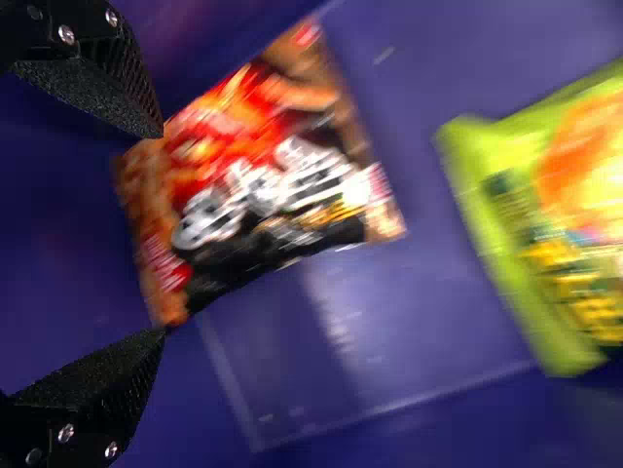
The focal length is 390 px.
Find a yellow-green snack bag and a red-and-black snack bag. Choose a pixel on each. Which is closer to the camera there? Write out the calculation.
Yellow-green snack bag: at (570, 224), depth ≈ 21.9 cm
Red-and-black snack bag: at (264, 176), depth ≈ 26.8 cm
Compare the depths: 21.9 < 26.8
Answer: yellow-green snack bag
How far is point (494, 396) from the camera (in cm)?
24.7
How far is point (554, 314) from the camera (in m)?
0.233
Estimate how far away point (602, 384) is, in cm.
21.1
